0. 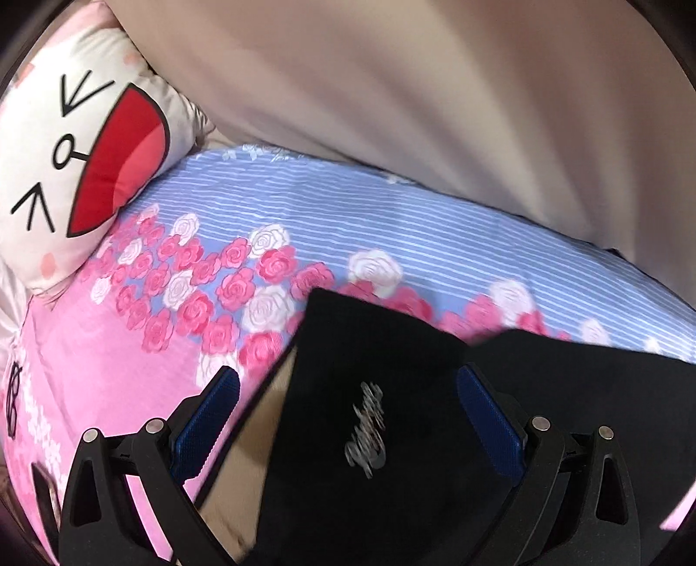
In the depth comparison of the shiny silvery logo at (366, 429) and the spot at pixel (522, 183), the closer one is the shiny silvery logo at (366, 429).
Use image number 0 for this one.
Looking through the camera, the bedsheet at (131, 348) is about 17 centimetres away.
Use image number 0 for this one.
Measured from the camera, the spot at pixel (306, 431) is 13 centimetres away.
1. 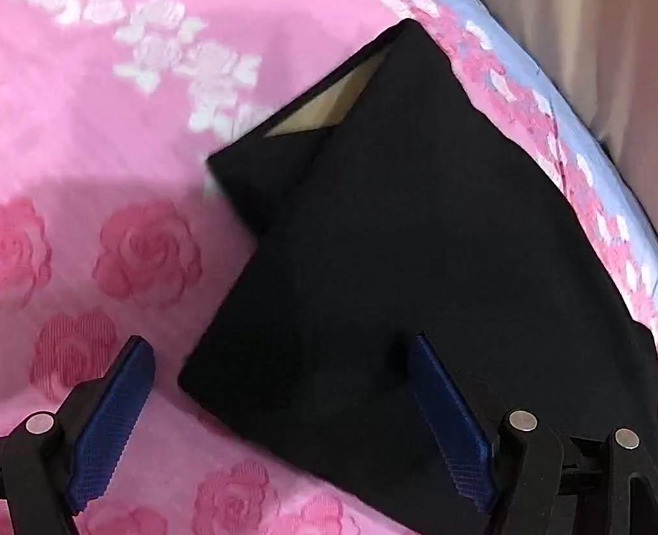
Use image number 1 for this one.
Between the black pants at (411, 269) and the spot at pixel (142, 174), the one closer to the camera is the spot at pixel (142, 174).
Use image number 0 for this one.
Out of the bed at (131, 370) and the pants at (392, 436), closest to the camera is the pants.
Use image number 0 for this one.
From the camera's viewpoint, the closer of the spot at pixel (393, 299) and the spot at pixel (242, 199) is the spot at pixel (393, 299).
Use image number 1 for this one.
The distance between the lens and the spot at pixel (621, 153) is 41 centimetres.
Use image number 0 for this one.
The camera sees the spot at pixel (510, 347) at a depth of 15 centimetres.
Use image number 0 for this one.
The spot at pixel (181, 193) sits 27 centimetres from the camera.
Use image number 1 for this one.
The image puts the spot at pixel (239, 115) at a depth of 16 centimetres.
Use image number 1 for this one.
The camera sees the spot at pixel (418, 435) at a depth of 15 centimetres.
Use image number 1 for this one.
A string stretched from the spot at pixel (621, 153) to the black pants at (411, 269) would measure 46 centimetres.
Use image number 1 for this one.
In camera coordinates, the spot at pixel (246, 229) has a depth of 15 centimetres.
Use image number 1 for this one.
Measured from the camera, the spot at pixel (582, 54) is 36 centimetres away.
